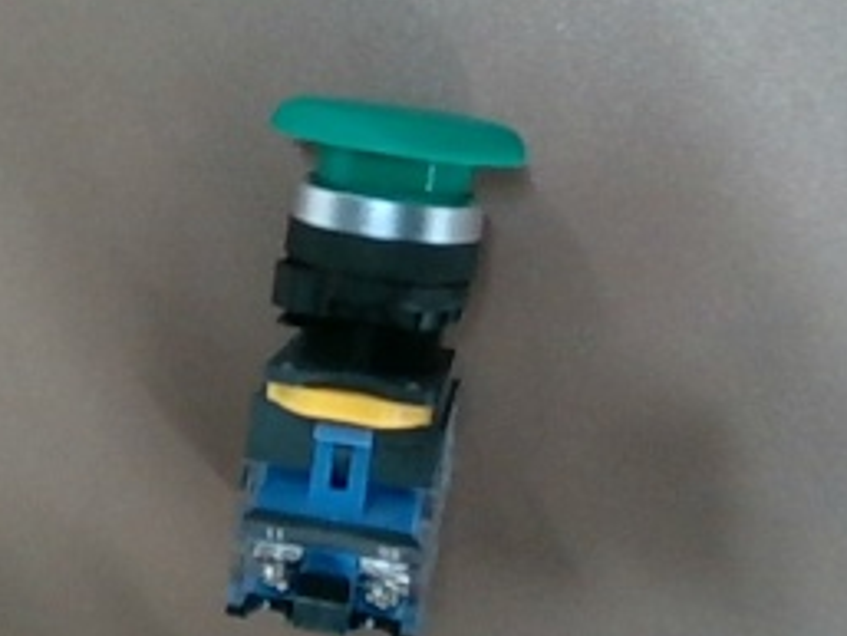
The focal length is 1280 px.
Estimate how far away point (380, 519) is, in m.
0.19
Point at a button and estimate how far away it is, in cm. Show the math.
Pixel: (360, 374)
Edge pixels: (319, 631), (406, 107)
Size in pixels = √((406 - 319)² + (631 - 107)²) = 531 px
Real size ≈ 7.9 cm
Depth = focal length · real size / size in pixels = 1280 · 7.9 / 531 = 19.0 cm
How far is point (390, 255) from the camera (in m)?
0.18
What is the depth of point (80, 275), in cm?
22.3
